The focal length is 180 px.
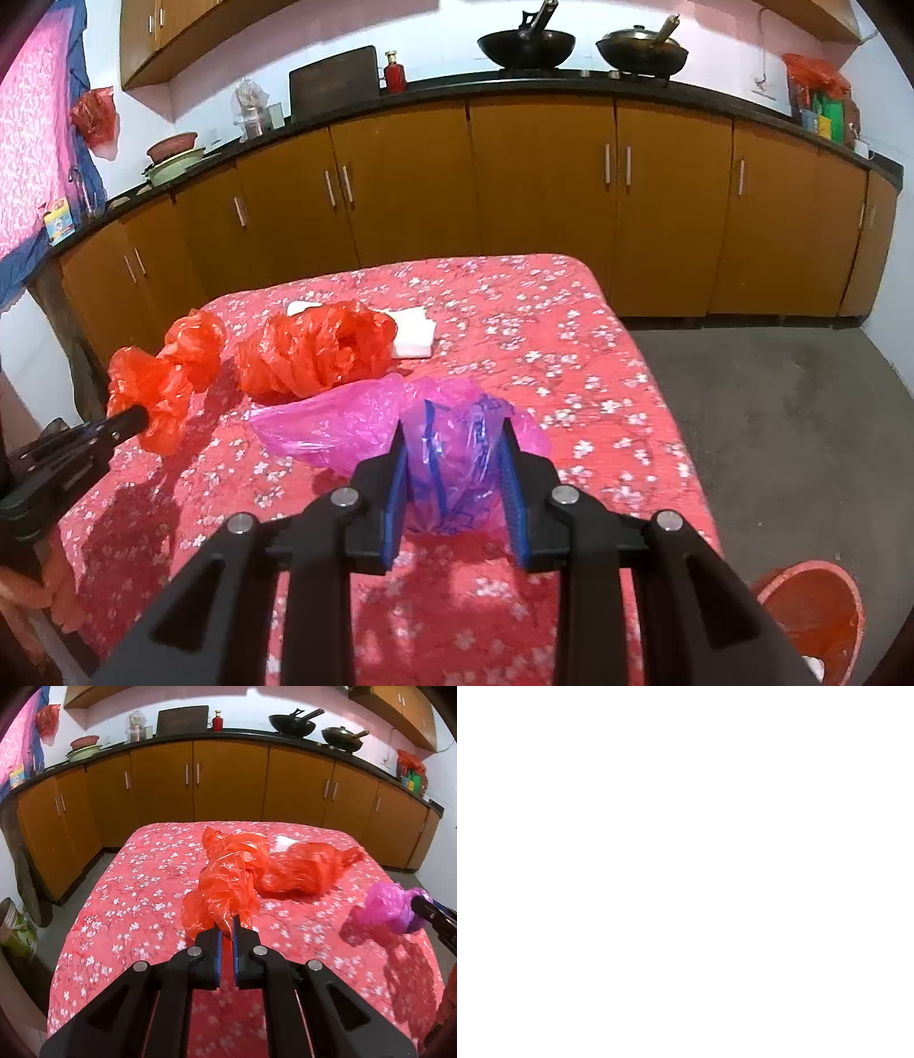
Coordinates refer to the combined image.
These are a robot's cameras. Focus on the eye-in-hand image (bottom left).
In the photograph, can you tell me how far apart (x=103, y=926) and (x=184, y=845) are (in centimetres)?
19.3

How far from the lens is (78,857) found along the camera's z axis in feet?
2.798

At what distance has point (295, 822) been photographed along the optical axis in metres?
0.951

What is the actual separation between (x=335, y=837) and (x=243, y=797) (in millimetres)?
624

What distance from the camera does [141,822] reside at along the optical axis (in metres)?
0.982

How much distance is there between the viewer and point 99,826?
3.259 feet

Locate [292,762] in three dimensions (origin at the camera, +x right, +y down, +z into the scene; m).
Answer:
(0.333, -0.560, 0.736)

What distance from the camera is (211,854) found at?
5.95 inches

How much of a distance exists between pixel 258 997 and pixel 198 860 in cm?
20.8

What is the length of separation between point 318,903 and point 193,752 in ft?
2.884

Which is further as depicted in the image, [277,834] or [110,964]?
[277,834]

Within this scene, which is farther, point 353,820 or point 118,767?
point 353,820

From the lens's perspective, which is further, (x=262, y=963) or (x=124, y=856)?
(x=124, y=856)

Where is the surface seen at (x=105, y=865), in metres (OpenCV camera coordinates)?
(-0.905, -0.047, 1.065)

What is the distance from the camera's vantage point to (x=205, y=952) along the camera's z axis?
7.4 cm

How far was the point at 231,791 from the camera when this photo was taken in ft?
2.829

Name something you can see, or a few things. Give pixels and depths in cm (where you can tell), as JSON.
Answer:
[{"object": "crumpled red plastic bag", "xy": [229, 880], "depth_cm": 11.5}, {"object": "container", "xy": [12, 923]}, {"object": "red flowered table", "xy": [137, 886], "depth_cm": 22.0}]

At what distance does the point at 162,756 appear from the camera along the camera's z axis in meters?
0.738
